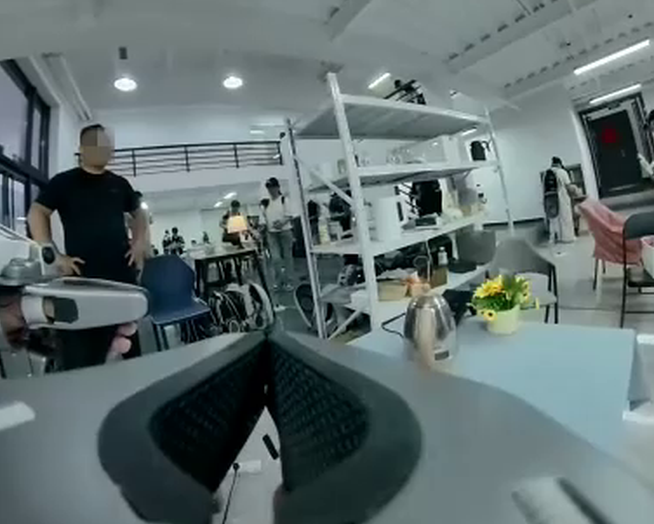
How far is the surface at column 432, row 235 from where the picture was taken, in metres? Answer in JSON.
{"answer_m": 1.680}
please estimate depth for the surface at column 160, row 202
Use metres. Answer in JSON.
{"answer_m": 5.939}
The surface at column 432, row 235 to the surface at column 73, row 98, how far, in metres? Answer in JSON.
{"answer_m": 7.620}
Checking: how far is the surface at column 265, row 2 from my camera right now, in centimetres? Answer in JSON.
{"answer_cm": 134.3}
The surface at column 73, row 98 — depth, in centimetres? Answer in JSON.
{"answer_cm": 356.4}
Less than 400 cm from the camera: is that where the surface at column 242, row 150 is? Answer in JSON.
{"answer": false}
